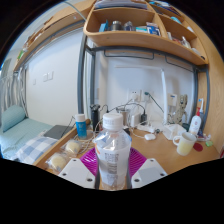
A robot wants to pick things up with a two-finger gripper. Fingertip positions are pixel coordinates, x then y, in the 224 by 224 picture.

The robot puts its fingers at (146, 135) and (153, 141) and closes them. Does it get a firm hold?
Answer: Yes

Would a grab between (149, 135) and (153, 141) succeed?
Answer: Yes

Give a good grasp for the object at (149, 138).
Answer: [[144, 134], [155, 142]]

